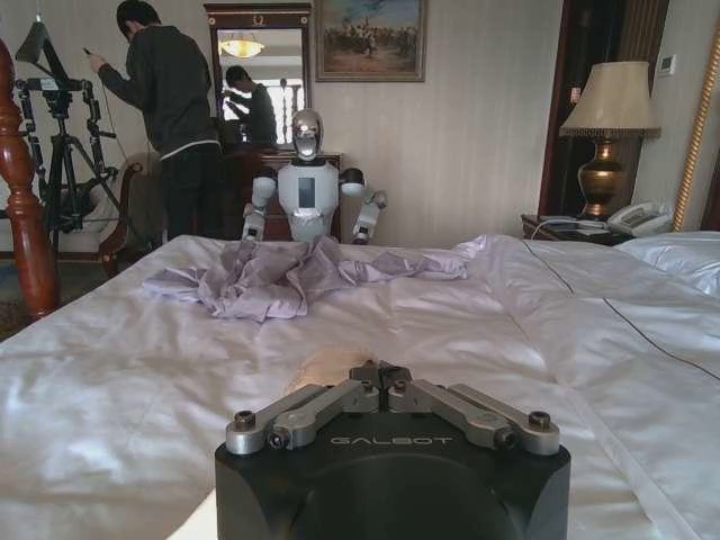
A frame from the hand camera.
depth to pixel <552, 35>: 314.2 cm
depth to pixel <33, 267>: 122.6 cm
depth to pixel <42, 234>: 121.8 cm
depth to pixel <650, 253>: 145.4 cm
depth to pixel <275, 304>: 93.1 cm
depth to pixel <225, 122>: 327.7 cm
